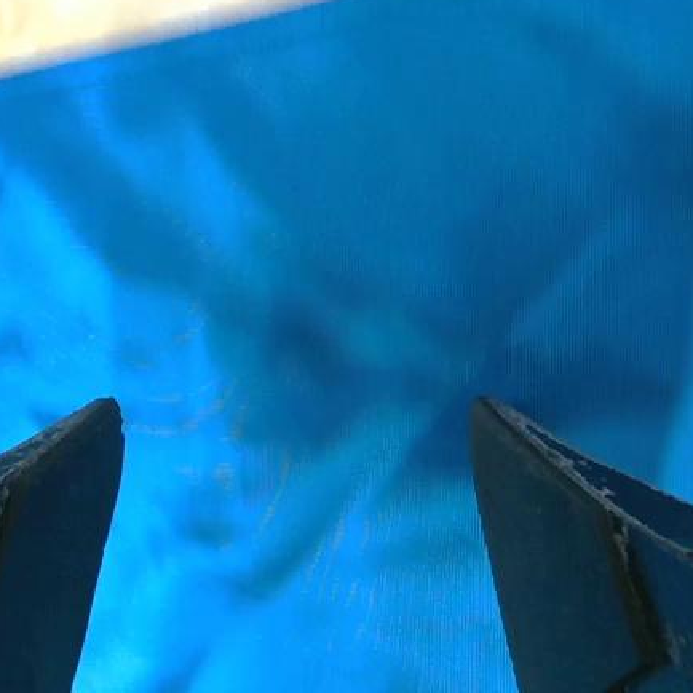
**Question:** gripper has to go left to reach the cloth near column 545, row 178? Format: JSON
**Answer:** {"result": false}

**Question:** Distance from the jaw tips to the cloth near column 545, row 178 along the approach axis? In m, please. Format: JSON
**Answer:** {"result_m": 0.030}

